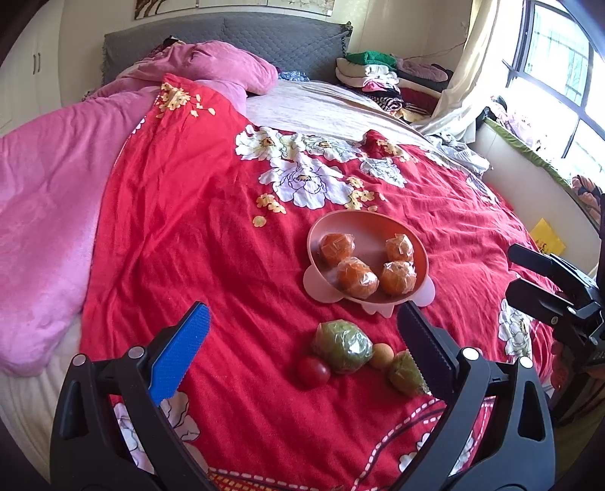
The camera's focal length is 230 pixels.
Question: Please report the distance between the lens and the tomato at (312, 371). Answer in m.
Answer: 0.168 m.

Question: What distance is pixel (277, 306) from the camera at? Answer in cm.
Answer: 21.7 cm.

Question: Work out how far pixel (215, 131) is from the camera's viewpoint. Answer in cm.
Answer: 33.9 cm.

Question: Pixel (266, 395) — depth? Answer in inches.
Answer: 6.0 in.

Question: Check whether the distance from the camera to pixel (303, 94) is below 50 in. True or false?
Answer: True.

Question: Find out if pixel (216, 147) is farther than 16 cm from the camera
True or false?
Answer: True.

